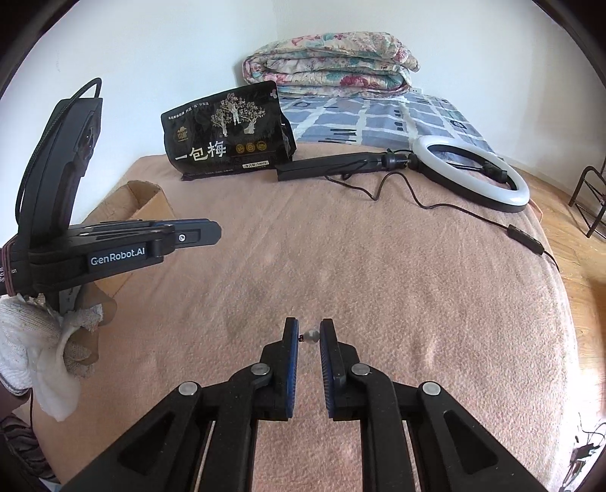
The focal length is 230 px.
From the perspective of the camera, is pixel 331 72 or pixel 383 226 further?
pixel 331 72

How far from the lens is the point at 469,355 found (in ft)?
0.495

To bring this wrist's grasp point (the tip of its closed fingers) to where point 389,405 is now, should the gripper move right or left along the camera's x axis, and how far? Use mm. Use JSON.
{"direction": "right", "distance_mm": 24}

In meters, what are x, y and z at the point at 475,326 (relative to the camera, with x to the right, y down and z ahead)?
(0.156, 0.058, 0.166)

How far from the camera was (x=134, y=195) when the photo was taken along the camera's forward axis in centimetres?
34.2

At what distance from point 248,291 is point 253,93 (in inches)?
11.37

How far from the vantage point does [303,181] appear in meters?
0.335

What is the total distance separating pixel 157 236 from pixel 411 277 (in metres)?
0.212

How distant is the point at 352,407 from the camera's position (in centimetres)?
6.2

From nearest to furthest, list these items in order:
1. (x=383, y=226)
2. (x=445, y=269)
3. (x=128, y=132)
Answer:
(x=445, y=269), (x=383, y=226), (x=128, y=132)

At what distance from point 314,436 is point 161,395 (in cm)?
13.8

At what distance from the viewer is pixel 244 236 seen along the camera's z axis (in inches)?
10.60

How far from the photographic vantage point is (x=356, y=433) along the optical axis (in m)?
0.130

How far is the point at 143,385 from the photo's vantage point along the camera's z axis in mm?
159

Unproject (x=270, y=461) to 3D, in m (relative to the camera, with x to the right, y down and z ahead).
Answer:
(-0.025, 0.143, 0.121)

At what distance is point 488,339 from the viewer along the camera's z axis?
155 mm

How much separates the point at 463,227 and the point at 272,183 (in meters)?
0.280

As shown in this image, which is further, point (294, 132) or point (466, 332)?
point (294, 132)

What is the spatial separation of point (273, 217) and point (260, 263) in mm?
74

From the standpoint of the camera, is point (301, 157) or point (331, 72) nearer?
point (301, 157)

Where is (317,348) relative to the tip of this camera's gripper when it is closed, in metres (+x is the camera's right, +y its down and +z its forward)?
(0.009, 0.032, 0.048)

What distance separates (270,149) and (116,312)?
0.324m

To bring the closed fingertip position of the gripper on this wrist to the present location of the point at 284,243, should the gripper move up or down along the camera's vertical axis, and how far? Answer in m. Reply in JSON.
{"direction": "up", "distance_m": 0.057}

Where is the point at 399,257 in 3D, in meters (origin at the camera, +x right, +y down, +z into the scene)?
(0.097, -0.006, 0.227)

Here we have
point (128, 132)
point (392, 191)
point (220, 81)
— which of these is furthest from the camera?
point (220, 81)

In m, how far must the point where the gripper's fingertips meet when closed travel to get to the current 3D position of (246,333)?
0.085

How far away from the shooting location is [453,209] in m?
0.268
